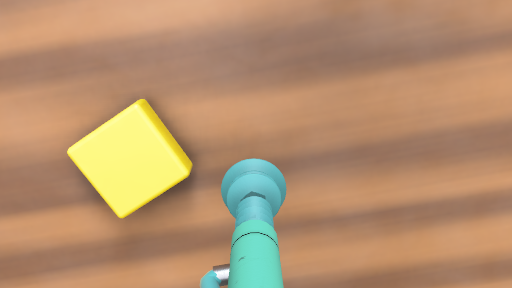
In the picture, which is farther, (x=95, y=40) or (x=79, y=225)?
(x=79, y=225)

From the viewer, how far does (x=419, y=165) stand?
0.904 ft

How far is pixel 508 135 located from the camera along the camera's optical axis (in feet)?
0.889

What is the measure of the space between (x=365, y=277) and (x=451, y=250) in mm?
57

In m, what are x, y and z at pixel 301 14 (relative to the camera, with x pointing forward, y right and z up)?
(0.251, 0.025, 0.071)

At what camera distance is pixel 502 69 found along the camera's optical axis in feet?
0.855

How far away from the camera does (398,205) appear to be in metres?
0.282

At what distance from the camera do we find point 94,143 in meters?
0.249

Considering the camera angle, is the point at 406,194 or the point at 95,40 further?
the point at 406,194

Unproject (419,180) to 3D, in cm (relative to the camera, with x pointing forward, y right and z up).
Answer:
(27.8, 9.9, -2.2)

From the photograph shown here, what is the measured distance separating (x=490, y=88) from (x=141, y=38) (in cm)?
20.1

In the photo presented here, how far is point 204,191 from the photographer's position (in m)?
0.278

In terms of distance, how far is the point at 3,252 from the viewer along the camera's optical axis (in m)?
0.287

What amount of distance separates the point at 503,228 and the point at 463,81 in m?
0.099

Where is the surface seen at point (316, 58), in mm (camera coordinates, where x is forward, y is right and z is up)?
(258, 34, 48)

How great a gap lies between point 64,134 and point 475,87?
0.240 metres

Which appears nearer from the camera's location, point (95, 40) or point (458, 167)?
point (95, 40)

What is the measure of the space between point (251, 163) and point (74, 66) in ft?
0.386

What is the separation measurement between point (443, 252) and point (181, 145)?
178 mm

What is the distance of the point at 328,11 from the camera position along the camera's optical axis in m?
0.251

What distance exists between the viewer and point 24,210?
0.280 metres
